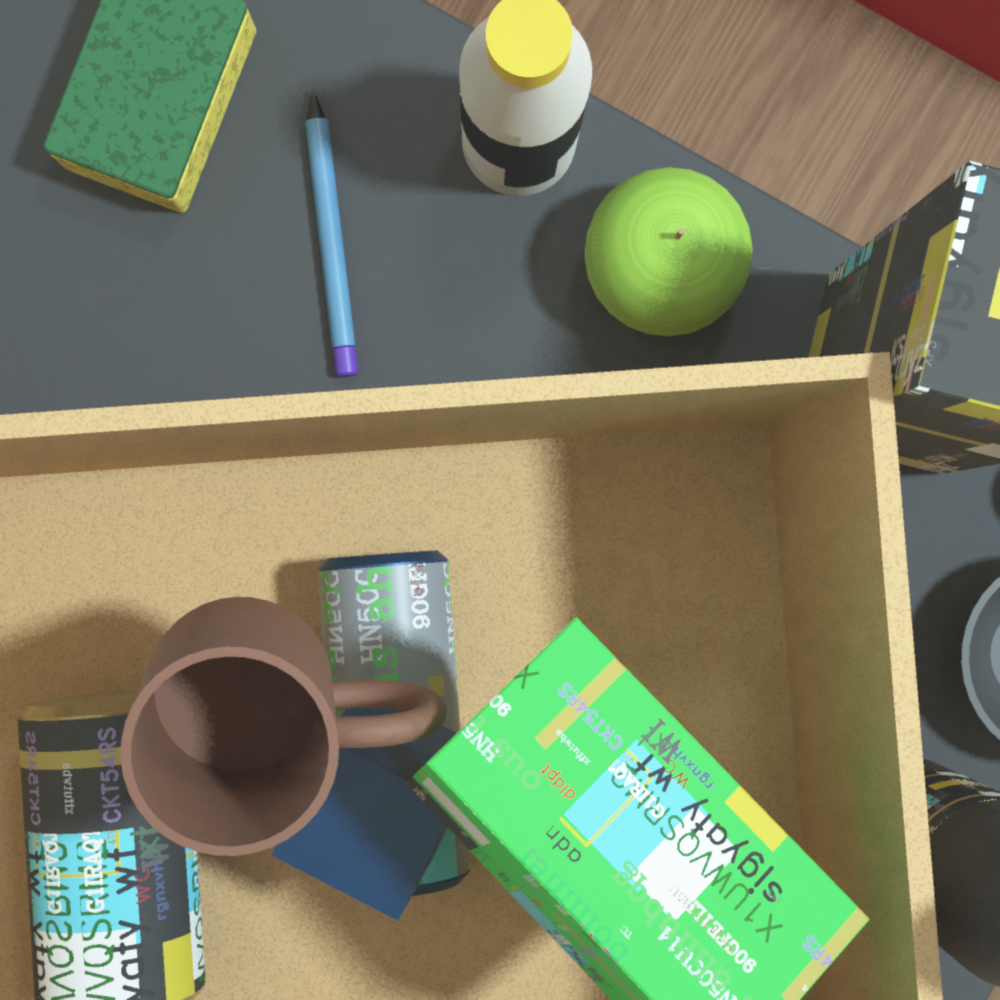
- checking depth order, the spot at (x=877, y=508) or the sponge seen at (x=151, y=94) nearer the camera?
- the spot at (x=877, y=508)
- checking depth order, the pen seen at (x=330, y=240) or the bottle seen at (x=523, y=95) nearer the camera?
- the bottle
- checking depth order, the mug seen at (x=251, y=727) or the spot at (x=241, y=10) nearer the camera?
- the mug seen at (x=251, y=727)
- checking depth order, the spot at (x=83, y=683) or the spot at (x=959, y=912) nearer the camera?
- the spot at (x=959, y=912)
